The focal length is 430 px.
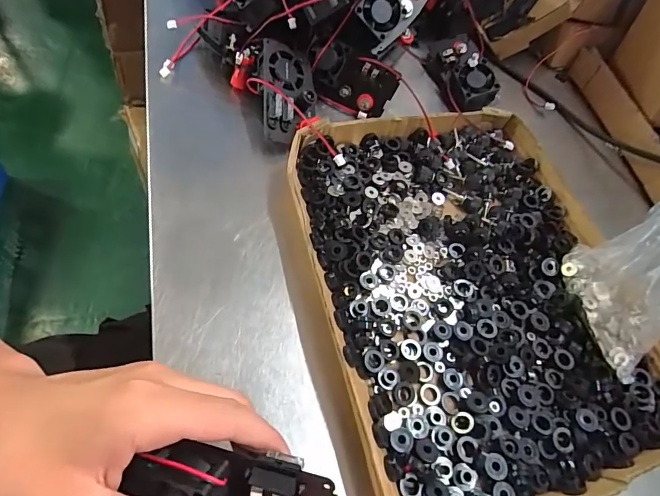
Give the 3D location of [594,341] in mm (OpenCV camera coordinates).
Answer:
(199, 70, 320)

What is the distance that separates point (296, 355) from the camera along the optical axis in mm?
300

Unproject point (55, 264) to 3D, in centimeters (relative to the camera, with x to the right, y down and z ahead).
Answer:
(-80.9, 4.8, 125.2)

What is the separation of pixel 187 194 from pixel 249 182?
0.170ft

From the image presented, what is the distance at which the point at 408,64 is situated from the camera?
45.8cm

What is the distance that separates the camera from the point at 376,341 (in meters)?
0.310

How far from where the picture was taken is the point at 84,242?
125.5 centimetres

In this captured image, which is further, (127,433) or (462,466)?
(462,466)

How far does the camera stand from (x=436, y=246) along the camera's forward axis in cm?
35.5

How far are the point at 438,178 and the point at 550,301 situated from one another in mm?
139

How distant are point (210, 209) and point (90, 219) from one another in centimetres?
107.6

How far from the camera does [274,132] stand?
381mm

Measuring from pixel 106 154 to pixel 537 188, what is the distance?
1331mm

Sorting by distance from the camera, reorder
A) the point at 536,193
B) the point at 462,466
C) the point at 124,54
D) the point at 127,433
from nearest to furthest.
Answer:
the point at 127,433, the point at 462,466, the point at 536,193, the point at 124,54

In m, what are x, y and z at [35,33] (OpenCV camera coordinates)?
(-1.070, -0.779, 1.545)

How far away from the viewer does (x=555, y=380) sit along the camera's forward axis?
311 mm

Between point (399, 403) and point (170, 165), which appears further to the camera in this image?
point (170, 165)

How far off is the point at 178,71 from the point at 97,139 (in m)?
1.116

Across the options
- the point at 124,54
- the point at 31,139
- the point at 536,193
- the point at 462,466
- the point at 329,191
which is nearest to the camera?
the point at 462,466

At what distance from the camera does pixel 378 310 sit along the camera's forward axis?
314mm

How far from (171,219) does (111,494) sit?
0.203m

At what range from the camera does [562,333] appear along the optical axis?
323 millimetres

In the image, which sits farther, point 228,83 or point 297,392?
point 228,83
